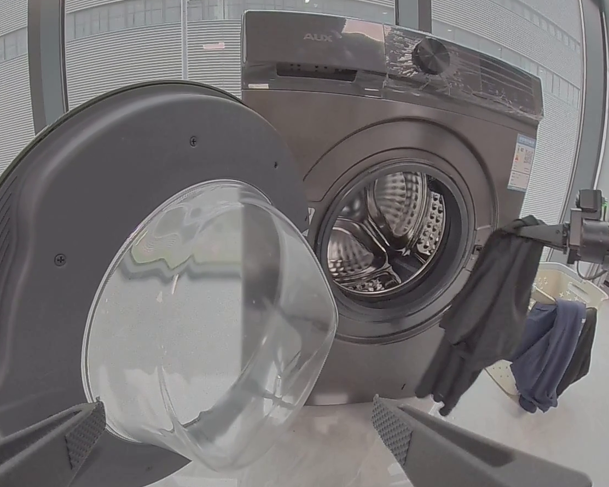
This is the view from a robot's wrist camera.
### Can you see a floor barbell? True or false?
False

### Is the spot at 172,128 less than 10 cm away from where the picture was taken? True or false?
False

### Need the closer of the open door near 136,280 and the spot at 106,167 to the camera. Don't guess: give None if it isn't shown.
Comparing the open door near 136,280 and the spot at 106,167, the smaller distance from the camera belongs to the spot at 106,167.

